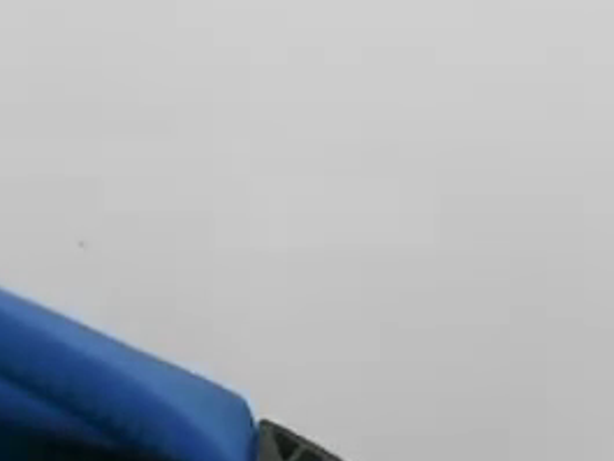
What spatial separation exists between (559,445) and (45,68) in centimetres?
40.9

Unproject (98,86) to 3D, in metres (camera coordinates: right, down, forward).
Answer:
(-0.105, -0.072, 0.526)

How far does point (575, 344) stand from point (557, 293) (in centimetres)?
4.2

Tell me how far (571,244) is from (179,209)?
232mm

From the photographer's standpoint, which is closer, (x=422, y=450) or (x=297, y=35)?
(x=297, y=35)

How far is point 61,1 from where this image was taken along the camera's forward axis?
0.50 metres

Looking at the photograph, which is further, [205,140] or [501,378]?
[501,378]

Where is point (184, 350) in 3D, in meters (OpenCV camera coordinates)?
(-0.072, 0.070, 0.608)

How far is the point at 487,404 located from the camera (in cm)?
66.6

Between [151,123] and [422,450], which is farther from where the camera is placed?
[422,450]

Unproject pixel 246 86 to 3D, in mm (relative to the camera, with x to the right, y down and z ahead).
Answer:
(-31, -74, 540)

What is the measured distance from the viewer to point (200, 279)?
58.8 centimetres

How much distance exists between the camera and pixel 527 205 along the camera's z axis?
1.967 ft

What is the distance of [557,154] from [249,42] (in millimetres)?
187

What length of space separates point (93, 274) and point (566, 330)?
11.40 inches

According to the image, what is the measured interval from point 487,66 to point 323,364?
0.20m

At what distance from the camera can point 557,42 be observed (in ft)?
1.82

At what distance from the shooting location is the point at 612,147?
0.59m

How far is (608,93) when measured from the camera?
573 mm

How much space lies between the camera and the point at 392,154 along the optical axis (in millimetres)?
571

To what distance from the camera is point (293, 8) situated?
20.62 inches
